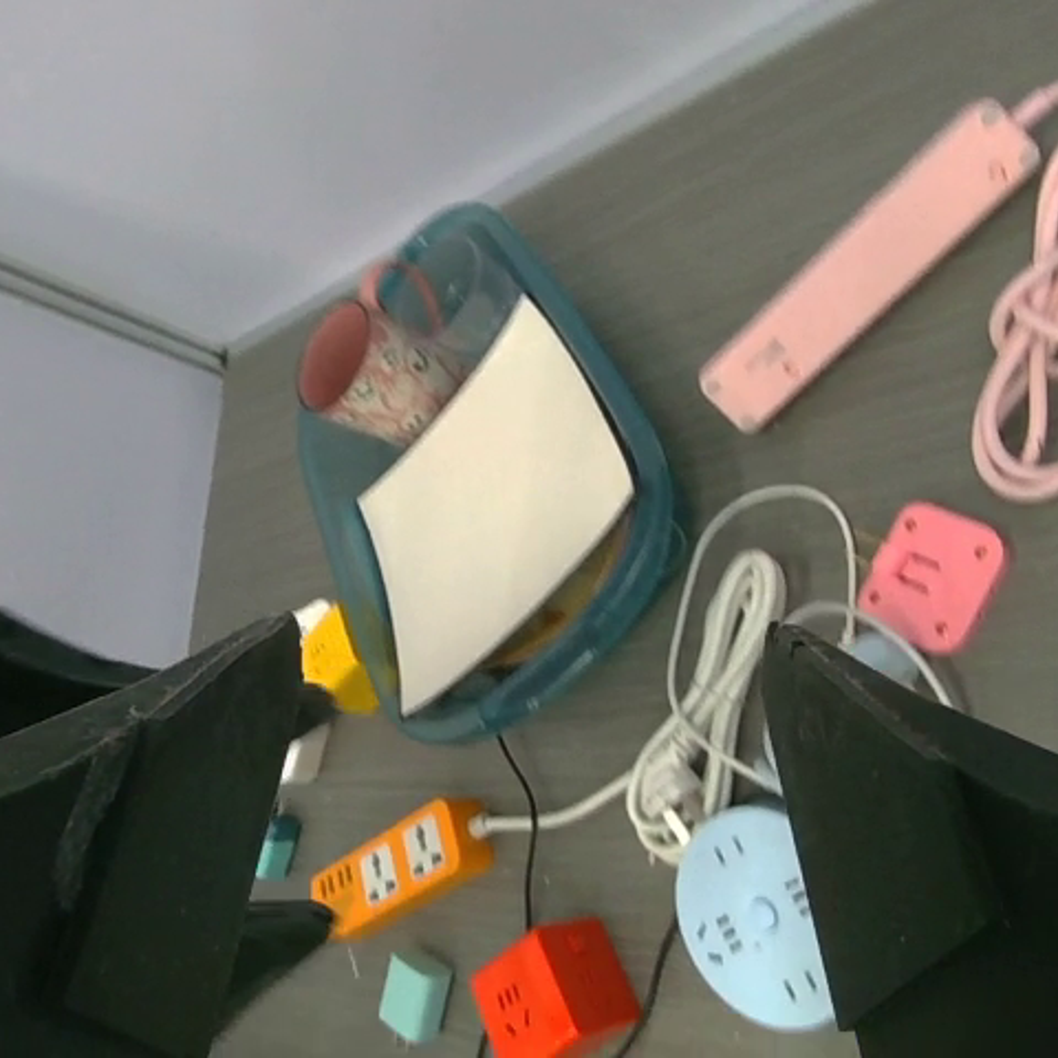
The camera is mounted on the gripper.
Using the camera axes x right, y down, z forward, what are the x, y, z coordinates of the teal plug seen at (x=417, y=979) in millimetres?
(-80, 292, 554)
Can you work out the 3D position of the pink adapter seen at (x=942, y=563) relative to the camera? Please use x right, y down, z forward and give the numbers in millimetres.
(192, 17, 412)
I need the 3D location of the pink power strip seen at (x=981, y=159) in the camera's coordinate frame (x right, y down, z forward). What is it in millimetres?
(219, -183, 425)
